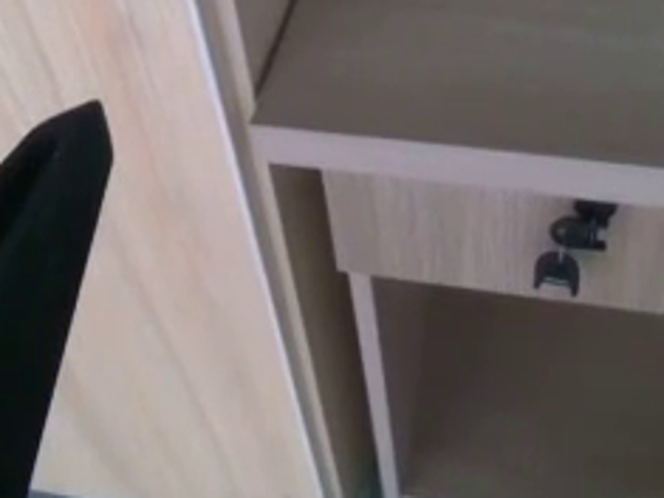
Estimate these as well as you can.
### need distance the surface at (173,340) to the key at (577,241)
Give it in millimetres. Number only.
318

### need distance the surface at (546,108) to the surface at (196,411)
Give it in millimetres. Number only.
431

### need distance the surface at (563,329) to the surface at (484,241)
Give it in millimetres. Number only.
541

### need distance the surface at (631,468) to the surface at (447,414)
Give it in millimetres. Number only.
188

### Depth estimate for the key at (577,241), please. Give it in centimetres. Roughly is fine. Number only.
48

